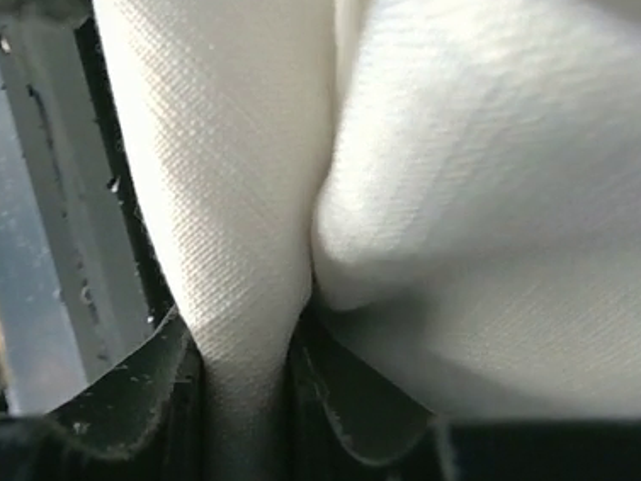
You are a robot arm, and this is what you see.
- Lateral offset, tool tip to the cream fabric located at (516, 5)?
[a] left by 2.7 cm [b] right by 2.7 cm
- b
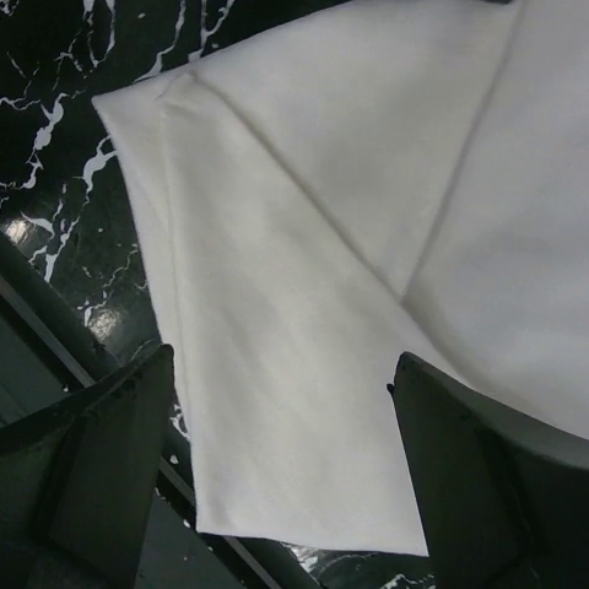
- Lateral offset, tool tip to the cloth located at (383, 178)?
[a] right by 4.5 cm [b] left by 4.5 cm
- a
